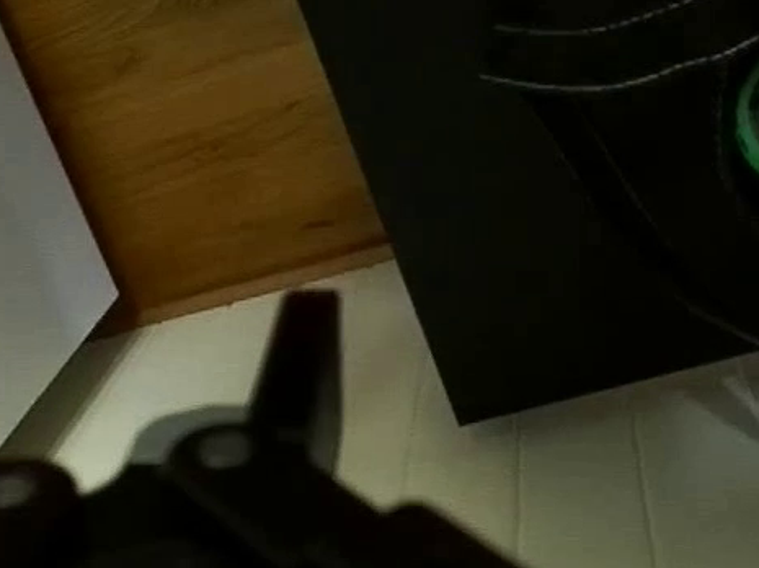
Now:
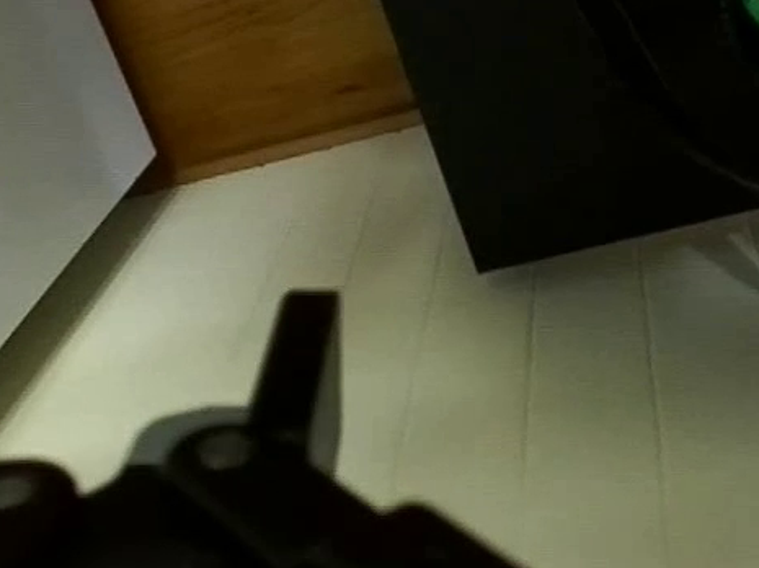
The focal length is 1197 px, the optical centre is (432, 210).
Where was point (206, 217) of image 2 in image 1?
[172, 361]
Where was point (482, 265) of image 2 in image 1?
[463, 415]
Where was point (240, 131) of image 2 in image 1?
[207, 269]
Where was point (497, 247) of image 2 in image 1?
[479, 397]
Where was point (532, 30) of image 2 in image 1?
[512, 170]
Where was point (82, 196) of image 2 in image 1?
[39, 345]
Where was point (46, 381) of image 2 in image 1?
out of view
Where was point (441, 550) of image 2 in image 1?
on the gripper
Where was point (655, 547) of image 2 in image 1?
out of view
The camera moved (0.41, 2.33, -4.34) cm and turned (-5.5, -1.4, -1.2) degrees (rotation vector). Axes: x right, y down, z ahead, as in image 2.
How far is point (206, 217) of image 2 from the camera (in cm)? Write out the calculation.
Same point in image 1: (172, 361)
Lens distortion: small
With the camera's turn undone = (172, 361) rotated by (5.5, 1.4, 1.2) degrees = (202, 240)
Disparity in y = 240 - 217 = 23 px
Pixels from centre = 240 - 210 = 30 px
Depth = (focal length * move down - pixels from centre * move ahead) / disparity = (1197 * 2.33 - 30 * (-4.34)) / 23 = (2789.01 - (-130.2)) / 23 = 2919.21 / 23 = 126.9 cm
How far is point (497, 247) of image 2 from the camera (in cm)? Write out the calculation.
Same point in image 1: (479, 397)
Lens distortion: small
With the camera's turn undone = (479, 397) rotated by (5.5, 1.4, 1.2) degrees = (505, 282)
Disparity in y = 282 - 247 = 35 px
Pixels from centre = 282 - 210 = 72 px
Depth = (focal length * move down - pixels from centre * move ahead) / disparity = (1197 * 2.33 - 72 * (-4.34)) / 35 = (2789.01 - (-312.48)) / 35 = 3101.49 / 35 = 88.6 cm
